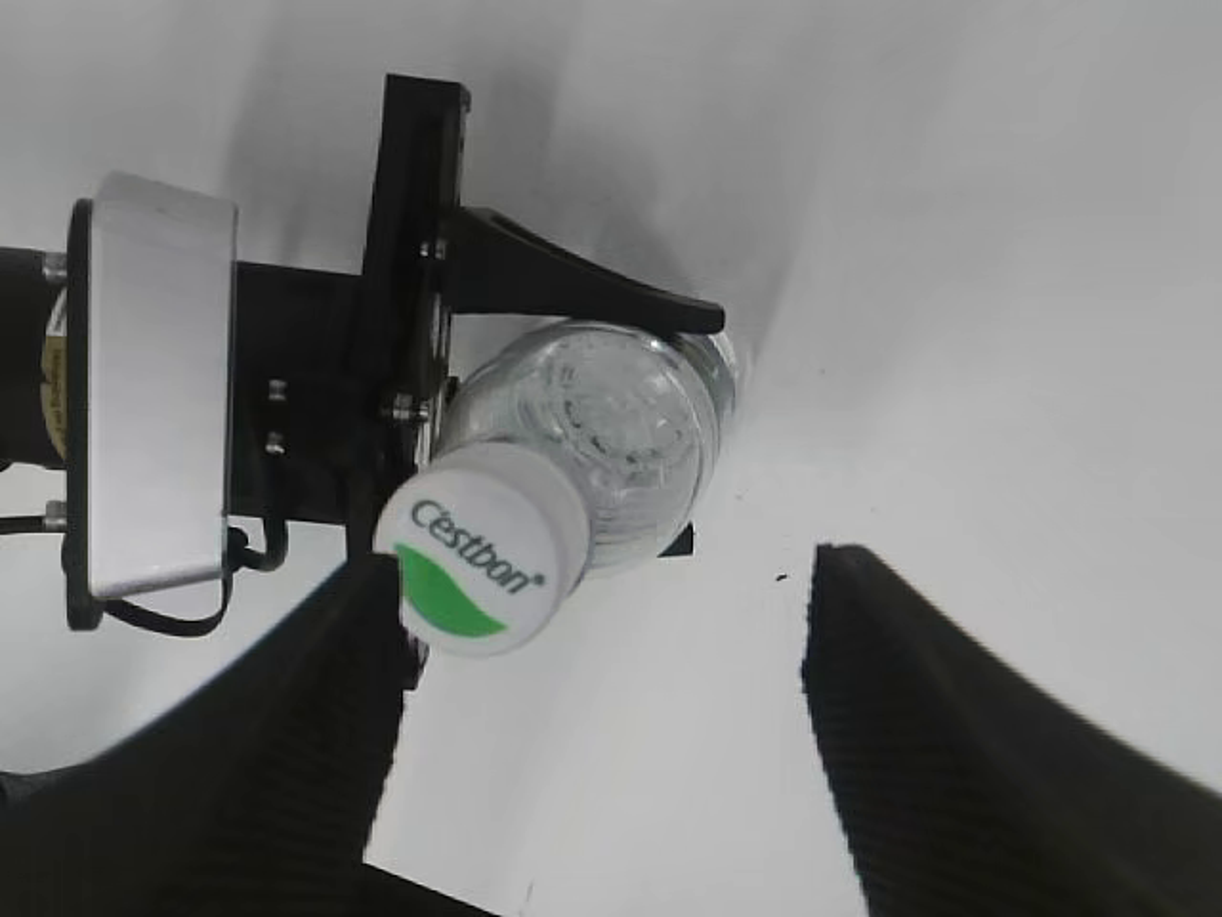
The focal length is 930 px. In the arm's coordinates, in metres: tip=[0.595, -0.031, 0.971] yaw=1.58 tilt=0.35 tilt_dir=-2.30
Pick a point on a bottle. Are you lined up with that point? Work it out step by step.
Bottle: at (579, 444)
Spot straight below the gripper: (700, 469)
Error right in the image ≈ -0.023 m
Error up in the image ≈ 0.008 m
Image right, in the arm's axes = (cos(yaw), sin(yaw)) = (cos(1.58), sin(1.58)) = (-0.009, 1.000)
Image up, in the arm's axes = (-sin(yaw), cos(yaw)) = (-1.000, -0.009)
Move = error right × image right + error up × image up = -0.023 × (-0.009, 1.000) + 0.008 × (-1.000, -0.009) = (-0.008, -0.023) m
Goal = tip + move = (0.595, -0.031) + (-0.008, -0.023) = (0.587, -0.054) m
Length of the move = √((-0.008)² + (-0.023)²) = 0.024 m
Lined up (within 0.02 m)? 0.024 ≥ 0.02, so no
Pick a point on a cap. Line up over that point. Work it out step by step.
Cap: at (485, 533)
Spot straight below the gripper: (700, 469)
Error right in the image ≈ -0.021 m
Error up in the image ≈ 0.007 m (measured in the arm's xy plane; from this camera angle, the point appears below the landing spot)
Image right, in the arm's axes = (cos(yaw), sin(yaw)) = (cos(1.58), sin(1.58)) = (-0.009, 1.000)
Image up, in the arm's axes = (-sin(yaw), cos(yaw)) = (-1.000, -0.009)
Move = error right × image right + error up × image up = -0.021 × (-0.009, 1.000) + 0.007 × (-1.000, -0.009) = (-0.007, -0.021) m
Goal = tip + move = (0.595, -0.031) + (-0.007, -0.021) = (0.588, -0.052) m
Length of the move = √((-0.007)² + (-0.021)²) = 0.022 m
Lined up before the move (within 0.02 m)? 0.022 ≥ 0.02, so no
